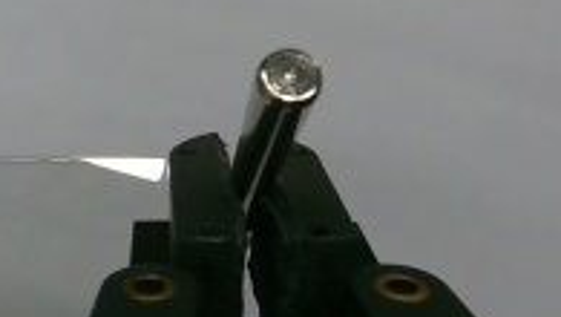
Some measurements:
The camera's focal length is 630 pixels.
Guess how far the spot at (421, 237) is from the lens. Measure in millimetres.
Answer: 212
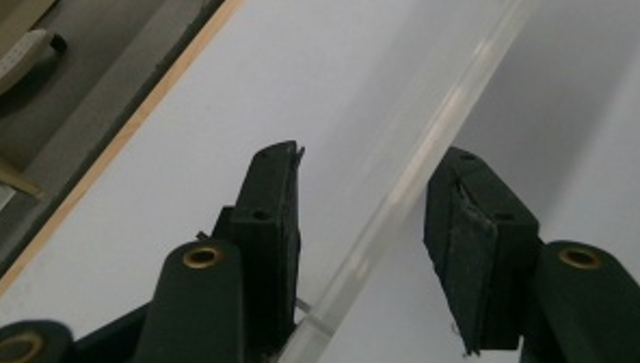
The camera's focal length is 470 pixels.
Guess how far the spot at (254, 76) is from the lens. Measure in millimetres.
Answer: 405
